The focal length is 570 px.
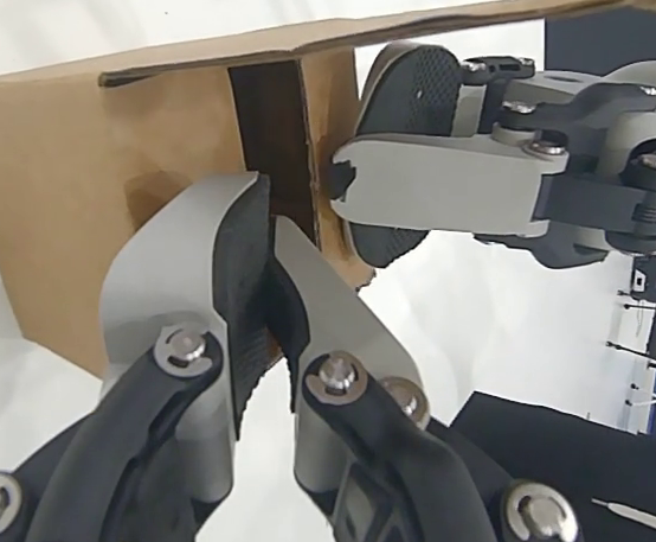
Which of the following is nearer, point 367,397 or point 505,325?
point 367,397

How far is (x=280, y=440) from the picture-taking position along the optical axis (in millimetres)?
302

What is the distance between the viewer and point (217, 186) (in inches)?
4.40

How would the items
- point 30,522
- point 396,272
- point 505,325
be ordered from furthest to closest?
1. point 505,325
2. point 396,272
3. point 30,522

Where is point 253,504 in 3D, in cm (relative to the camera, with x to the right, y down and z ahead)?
(-3.8, 11.8, 29.2)

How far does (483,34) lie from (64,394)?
382 millimetres

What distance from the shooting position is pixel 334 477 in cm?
9.0

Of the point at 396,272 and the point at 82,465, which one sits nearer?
the point at 82,465

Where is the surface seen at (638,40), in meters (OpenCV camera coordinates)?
(0.515, -0.381, 0.959)

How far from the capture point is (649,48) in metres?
0.957

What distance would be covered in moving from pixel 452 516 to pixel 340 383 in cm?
2.5

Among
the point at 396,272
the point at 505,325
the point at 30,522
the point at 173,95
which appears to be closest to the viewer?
the point at 30,522

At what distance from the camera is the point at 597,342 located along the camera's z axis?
17.997 ft

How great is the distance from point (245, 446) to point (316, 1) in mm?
218

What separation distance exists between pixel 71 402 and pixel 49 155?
0.105 metres

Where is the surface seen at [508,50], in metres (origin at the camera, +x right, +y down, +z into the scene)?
(0.150, -0.182, 0.474)

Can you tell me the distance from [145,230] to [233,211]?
1.7 centimetres

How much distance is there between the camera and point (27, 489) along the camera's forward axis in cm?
7.6

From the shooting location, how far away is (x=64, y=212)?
131 millimetres

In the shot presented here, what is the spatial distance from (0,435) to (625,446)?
0.800 metres

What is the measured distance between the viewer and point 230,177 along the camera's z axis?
11.5 cm

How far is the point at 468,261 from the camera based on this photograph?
474 millimetres

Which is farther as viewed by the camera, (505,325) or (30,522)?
(505,325)
